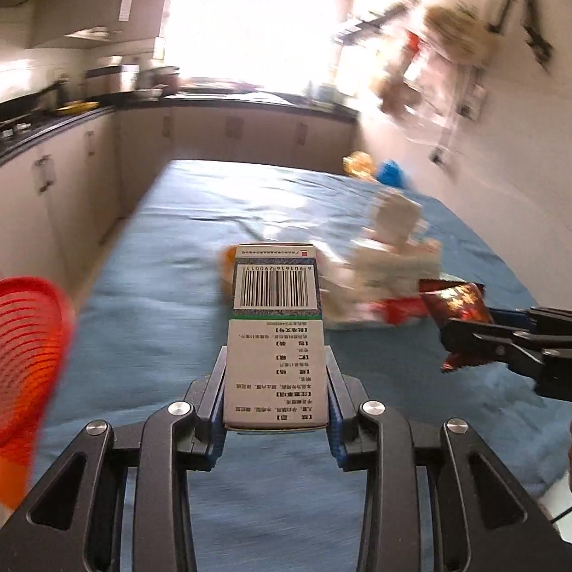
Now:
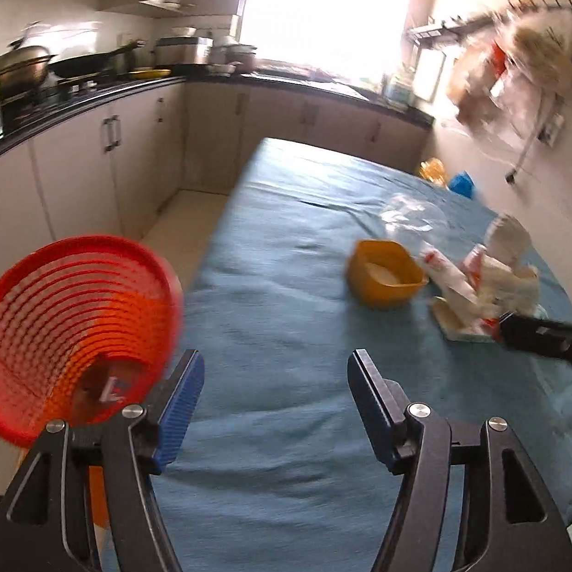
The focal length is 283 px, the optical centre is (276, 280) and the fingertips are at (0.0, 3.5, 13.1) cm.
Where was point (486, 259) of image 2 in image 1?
[364, 243]
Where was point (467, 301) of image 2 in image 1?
[341, 287]
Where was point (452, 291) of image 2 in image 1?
[326, 281]
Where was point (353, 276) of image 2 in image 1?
[225, 281]
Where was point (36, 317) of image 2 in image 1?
out of view
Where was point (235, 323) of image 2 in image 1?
[109, 340]
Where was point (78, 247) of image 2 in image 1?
[2, 289]
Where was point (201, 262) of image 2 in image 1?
[89, 289]
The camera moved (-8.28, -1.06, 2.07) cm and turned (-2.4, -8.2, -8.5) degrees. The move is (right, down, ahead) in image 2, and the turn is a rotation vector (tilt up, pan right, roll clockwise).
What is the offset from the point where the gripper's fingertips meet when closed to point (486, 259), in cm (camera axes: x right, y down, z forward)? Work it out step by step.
In image 1: (364, 243)
Lens distortion: too large to triangulate
Depth ≈ 21.1 cm
Right of the camera ≈ 19.6 cm
Down from the camera ≈ -2.0 cm
Offset = (right, down, depth) - fingertips = (19.6, -2.0, 21.1) - (0.0, 3.5, 13.1) = (19.6, -5.5, 8.0) cm
Would the fingertips close on that exact spot? no
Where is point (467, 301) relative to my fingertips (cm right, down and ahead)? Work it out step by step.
In image 1: (341, 287)
Lens distortion: too large to triangulate
Depth ≈ 21.6 cm
Right of the camera ≈ 17.5 cm
Down from the camera ≈ 1.9 cm
Offset = (right, down, depth) - fingertips = (17.5, 1.9, 21.6) - (0.0, 3.5, 13.1) = (17.5, -1.6, 8.5) cm
Would the fingertips close on that exact spot? no
